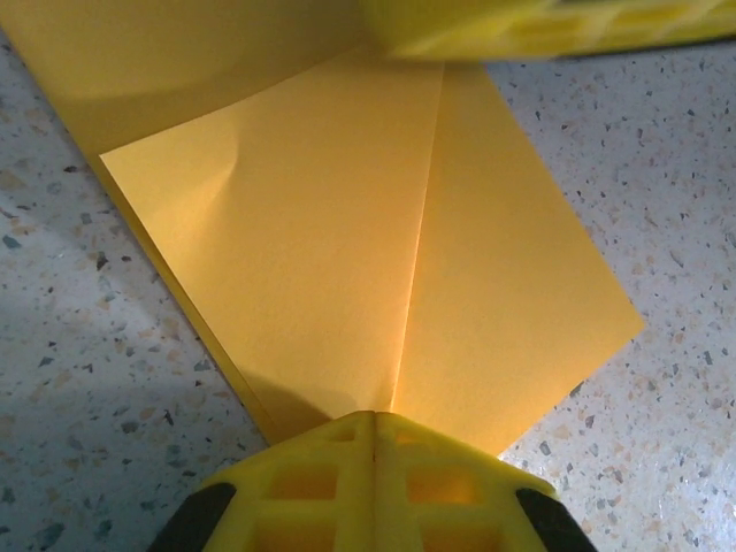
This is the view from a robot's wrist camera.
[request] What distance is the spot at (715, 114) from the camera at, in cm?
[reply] Around 15.0 centimetres
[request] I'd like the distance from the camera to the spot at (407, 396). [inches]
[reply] Around 3.9 inches
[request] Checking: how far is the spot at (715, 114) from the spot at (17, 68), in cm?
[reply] Around 19.8 centimetres
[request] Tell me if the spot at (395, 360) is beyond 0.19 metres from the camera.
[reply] No
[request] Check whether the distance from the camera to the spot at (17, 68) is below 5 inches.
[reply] Yes
